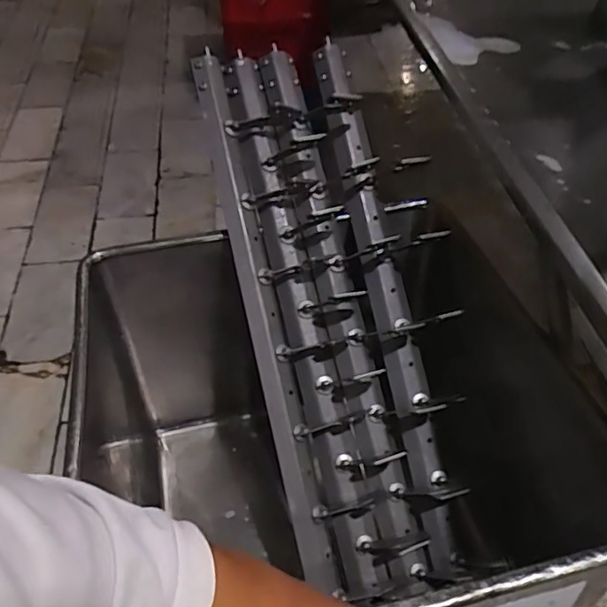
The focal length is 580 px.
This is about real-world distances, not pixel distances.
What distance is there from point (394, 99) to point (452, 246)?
1457 mm

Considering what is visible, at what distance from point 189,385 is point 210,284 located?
270 millimetres

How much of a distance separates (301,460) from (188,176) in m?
1.314

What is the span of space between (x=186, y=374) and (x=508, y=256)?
4.347ft

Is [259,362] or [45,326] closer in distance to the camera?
[259,362]

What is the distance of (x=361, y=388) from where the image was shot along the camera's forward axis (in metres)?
0.943

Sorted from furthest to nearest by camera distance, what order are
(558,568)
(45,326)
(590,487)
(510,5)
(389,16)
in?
1. (389,16)
2. (45,326)
3. (510,5)
4. (590,487)
5. (558,568)

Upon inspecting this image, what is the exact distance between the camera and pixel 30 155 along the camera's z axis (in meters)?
1.912

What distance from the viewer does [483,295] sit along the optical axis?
0.931 meters

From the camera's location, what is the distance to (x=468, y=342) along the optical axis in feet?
3.119

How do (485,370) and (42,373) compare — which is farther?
(42,373)

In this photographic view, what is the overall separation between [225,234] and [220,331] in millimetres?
229

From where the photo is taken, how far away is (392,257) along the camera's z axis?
3.205 feet

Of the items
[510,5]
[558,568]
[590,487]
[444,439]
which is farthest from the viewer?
[510,5]

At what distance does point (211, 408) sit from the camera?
1228mm

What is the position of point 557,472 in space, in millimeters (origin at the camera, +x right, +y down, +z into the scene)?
(388, 258, 886)

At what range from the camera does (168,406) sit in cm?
121.0

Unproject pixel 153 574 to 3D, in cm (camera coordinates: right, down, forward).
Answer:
(-7.2, 13.0, 27.8)

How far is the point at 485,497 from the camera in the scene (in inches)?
36.06

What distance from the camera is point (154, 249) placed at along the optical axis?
0.940m

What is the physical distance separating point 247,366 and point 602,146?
0.764 meters

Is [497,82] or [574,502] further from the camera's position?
[497,82]

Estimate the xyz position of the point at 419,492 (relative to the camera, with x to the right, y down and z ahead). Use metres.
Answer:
(0.184, 0.298, 0.914)
